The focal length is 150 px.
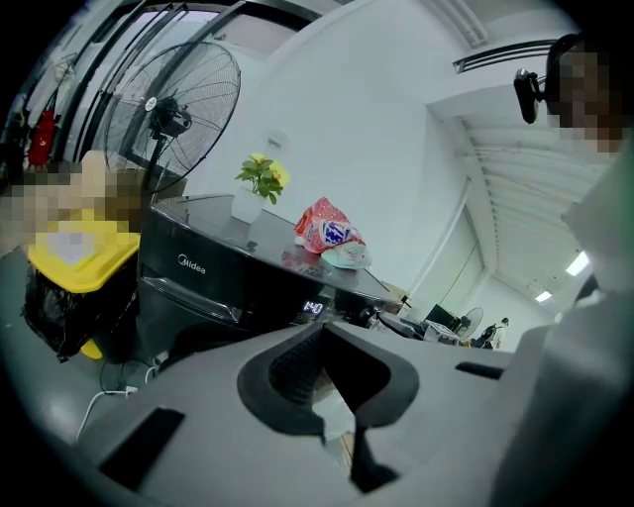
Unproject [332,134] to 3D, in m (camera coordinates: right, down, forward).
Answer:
(0.081, -0.761, 0.824)

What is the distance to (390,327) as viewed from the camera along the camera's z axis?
28.6cm

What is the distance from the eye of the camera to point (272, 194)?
0.35 m

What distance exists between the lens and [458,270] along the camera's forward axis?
2428mm

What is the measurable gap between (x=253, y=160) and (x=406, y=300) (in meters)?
1.90

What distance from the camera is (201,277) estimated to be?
18.5 centimetres

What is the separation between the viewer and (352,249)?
0.37 metres

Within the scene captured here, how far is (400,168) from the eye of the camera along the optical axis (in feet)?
3.44

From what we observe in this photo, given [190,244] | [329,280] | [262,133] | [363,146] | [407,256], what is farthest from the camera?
[407,256]

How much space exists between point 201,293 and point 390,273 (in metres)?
1.57

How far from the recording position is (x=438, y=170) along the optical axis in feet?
3.85

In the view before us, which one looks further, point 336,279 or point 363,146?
point 363,146

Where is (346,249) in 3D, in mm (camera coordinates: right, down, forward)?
(67, -5, 377)

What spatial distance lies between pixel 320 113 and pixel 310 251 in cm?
95.1

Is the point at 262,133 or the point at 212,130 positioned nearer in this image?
the point at 212,130

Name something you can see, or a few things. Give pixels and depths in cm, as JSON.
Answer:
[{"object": "lit display", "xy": [312, 308], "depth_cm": 25.4}]

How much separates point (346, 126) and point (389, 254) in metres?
1.14

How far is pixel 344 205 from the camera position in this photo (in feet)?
3.39
